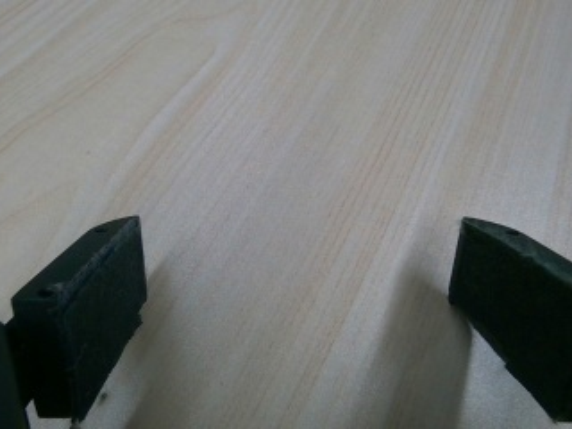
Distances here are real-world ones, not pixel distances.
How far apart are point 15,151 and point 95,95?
3.2 centimetres

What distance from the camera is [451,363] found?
9.7 cm

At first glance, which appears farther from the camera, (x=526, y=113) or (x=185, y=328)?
(x=526, y=113)

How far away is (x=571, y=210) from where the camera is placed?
0.121 metres

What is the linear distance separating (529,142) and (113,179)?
13.6cm

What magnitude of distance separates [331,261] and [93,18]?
0.137 metres

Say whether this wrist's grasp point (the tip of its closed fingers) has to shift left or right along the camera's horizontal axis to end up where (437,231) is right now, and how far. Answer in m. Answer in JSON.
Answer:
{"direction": "right", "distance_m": 0.040}

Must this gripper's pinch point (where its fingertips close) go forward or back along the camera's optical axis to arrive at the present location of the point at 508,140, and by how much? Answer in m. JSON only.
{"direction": "forward", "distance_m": 0.019}

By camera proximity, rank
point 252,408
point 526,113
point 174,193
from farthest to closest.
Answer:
point 526,113
point 174,193
point 252,408

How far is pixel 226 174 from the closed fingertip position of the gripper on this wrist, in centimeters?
3.0

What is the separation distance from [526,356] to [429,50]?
4.71 inches

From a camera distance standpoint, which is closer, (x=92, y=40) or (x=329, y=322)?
(x=329, y=322)

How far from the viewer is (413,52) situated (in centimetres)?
15.1

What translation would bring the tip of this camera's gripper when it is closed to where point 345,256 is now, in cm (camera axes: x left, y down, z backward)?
(-1.3, 0.4, 0.5)

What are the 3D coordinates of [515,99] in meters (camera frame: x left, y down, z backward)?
(-0.081, -0.041, -0.142)

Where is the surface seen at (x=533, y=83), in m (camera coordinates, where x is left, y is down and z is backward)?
(-0.090, -0.048, -0.146)

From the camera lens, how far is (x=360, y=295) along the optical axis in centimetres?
10.4

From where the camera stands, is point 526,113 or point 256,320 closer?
point 256,320

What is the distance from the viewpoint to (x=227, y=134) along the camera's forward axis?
127 millimetres

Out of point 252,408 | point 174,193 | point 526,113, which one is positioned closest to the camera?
point 252,408

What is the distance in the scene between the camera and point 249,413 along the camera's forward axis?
0.089 m

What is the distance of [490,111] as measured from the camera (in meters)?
0.138

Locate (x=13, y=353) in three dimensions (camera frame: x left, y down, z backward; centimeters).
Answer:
(4.3, 2.2, -5.8)

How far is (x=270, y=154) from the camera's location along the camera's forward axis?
0.408ft

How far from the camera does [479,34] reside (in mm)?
158

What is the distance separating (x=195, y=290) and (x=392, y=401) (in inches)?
2.17

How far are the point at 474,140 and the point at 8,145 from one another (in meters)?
0.153
